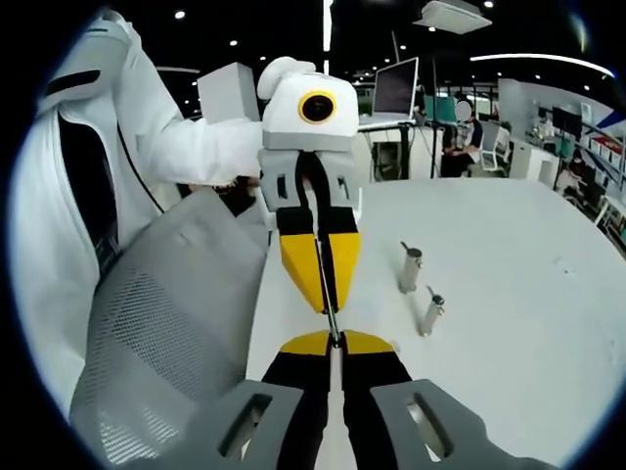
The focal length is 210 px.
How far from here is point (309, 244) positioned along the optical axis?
0.12 metres

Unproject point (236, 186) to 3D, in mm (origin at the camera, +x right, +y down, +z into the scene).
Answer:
(-459, -274, 984)

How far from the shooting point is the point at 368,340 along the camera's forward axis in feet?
0.31

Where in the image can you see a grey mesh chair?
[167, 333]

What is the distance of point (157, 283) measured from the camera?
0.601 feet

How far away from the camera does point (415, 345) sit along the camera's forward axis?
199 mm

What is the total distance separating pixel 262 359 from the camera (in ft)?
0.68

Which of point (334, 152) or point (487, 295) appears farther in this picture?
point (487, 295)

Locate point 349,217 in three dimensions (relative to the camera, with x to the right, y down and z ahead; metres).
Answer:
(0.016, -0.014, 0.138)

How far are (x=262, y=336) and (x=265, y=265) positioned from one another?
13.9cm

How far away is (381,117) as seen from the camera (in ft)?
2.16

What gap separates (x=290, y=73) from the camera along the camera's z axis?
0.12 meters

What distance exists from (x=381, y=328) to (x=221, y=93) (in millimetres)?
5208

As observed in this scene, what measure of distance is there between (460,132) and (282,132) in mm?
2379

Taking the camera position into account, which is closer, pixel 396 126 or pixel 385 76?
pixel 396 126

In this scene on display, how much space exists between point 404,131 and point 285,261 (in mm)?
874

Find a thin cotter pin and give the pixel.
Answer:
(332, 321)

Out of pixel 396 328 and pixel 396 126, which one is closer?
pixel 396 328

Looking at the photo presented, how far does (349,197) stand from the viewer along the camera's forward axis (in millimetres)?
147
